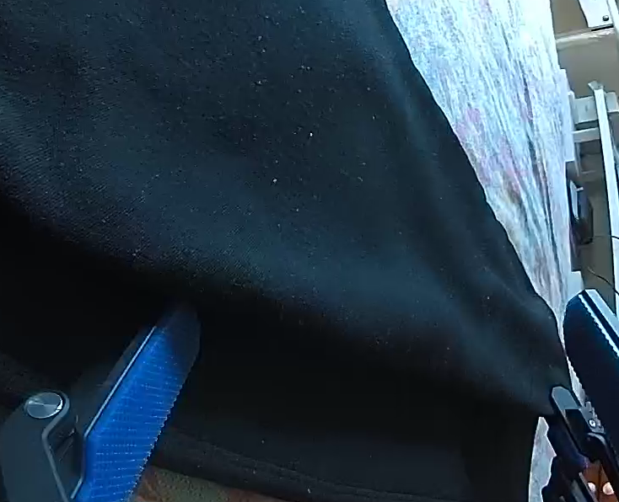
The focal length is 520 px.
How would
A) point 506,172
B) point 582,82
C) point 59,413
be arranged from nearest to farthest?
point 59,413, point 506,172, point 582,82

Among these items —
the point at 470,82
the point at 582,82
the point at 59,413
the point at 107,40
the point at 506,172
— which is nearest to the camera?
the point at 59,413

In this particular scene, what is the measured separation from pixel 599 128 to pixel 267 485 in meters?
2.059

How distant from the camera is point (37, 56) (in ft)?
0.270

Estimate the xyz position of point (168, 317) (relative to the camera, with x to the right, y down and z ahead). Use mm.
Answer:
(-30, 15, 106)

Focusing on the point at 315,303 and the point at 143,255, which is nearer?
the point at 143,255

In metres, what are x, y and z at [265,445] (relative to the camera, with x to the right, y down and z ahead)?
(-0.013, 0.055, 0.137)

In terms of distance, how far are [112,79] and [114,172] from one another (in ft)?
0.065

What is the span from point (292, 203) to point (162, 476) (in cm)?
8.0

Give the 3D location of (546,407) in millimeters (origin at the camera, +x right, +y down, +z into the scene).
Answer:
(138, 100, 279)

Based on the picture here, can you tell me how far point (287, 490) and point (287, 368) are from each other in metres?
0.037

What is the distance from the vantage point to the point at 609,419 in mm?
86

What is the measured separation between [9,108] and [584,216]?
192.8 cm

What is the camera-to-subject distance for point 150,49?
10.5 centimetres

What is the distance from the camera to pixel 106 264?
0.096 metres

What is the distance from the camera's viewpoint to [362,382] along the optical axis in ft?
0.576

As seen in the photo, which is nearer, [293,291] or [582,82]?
[293,291]

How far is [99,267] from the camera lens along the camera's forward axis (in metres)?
0.098

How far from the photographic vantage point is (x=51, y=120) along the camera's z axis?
0.281 feet

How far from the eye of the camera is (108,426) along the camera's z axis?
0.257ft

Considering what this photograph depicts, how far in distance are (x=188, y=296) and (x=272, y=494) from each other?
64 mm

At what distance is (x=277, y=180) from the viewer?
5.44 inches

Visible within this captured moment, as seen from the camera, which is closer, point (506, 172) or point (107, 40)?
point (107, 40)
